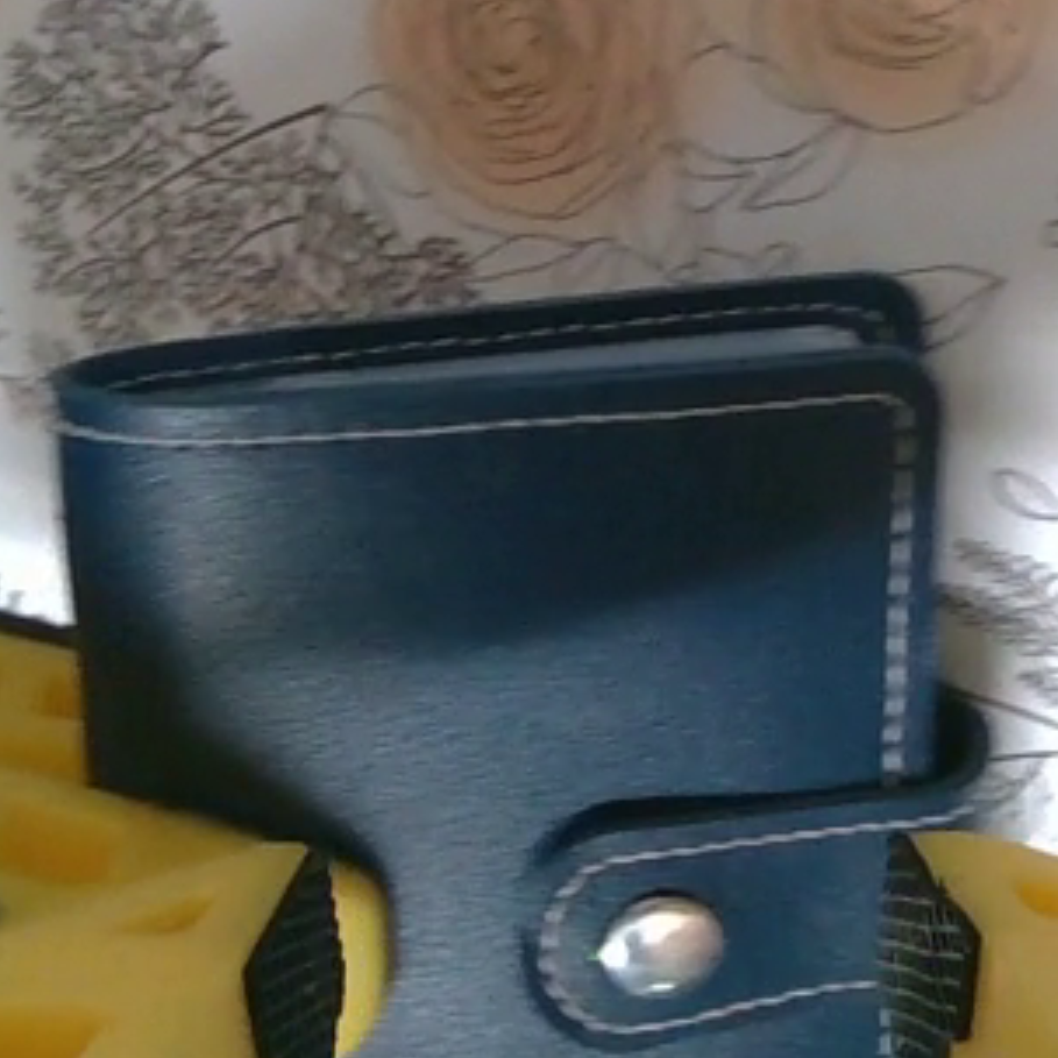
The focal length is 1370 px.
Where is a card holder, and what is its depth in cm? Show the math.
Position in the image: (518, 605)
Edges: (179, 806), (944, 738)
Apparent size = √((944 − 179)² + (806 − 738)²) = 768 px
Real size ≈ 6.6 cm
Distance from the camera = focal length × real size ÷ apparent size = 1370 × 6.6 ÷ 768 = 11.8 cm
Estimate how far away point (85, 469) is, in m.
0.11
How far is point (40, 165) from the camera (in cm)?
19.0
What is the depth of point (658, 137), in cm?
13.8
